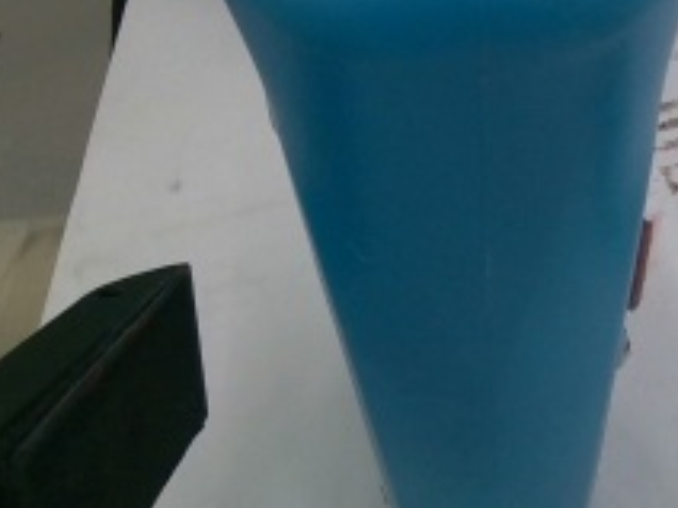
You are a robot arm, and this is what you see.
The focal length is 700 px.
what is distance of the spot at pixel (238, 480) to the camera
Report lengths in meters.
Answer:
0.200
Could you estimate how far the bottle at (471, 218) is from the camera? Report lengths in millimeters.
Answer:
68
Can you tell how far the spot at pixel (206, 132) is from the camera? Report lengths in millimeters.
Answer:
311
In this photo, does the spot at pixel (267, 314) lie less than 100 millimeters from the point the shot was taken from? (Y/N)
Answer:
N
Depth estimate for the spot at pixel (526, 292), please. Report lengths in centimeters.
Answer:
7.5
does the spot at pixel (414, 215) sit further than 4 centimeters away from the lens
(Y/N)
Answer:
Y
